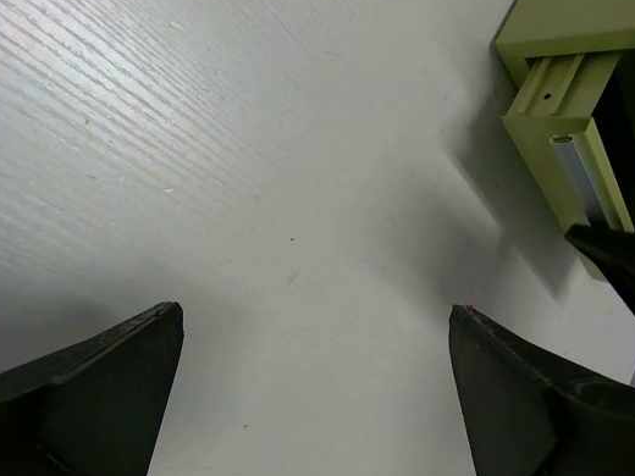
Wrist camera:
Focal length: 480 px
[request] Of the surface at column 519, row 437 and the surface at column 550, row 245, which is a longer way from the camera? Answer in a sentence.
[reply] I think the surface at column 550, row 245.
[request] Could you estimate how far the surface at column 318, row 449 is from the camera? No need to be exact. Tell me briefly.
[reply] 294 mm.
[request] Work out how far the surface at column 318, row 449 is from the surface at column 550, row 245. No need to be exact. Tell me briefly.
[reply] Estimated: 281 mm.
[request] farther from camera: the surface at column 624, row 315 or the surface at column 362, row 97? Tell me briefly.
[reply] Farther: the surface at column 624, row 315
